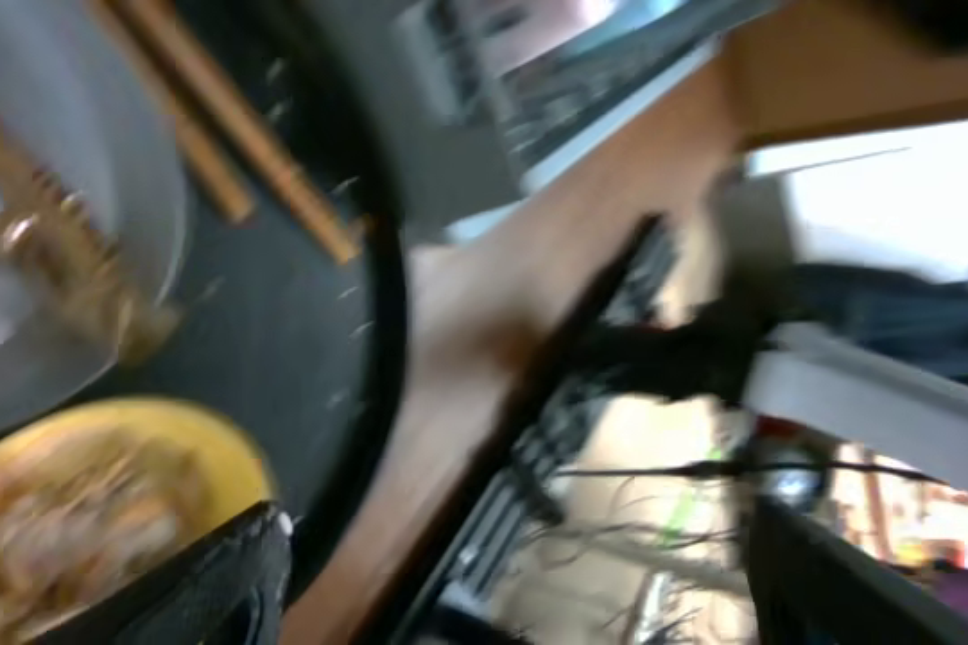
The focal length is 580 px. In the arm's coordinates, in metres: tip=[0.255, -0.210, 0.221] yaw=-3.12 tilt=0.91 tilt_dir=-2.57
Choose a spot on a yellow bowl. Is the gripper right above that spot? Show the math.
Yellow bowl: pixel (183, 423)
Spot straight below the gripper: (121, 385)
Gap right in the image ≈ 0.017 m
Gap up in the image ≈ -0.015 m
Image right, in the arm's axes = (cos(yaw), sin(yaw)) = (cos(-3.12), sin(-3.12)) = (-1.000, -0.022)
Image up, in the arm's axes = (-sin(yaw), cos(yaw)) = (0.022, -1.000)
Move = gap right × image right + gap up × image up = 0.017 × (-1.000, -0.022) + (-0.015) × (0.022, -1.000) = (-0.017, 0.015) m
New position = tip + move = (0.255, -0.210) + (-0.017, 0.015) = (0.238, -0.195) m
Length of the move = √((-0.017)² + 0.015²) = 0.023 m
Lined up (within 0.02 m)? 0.023 ≥ 0.02, so no
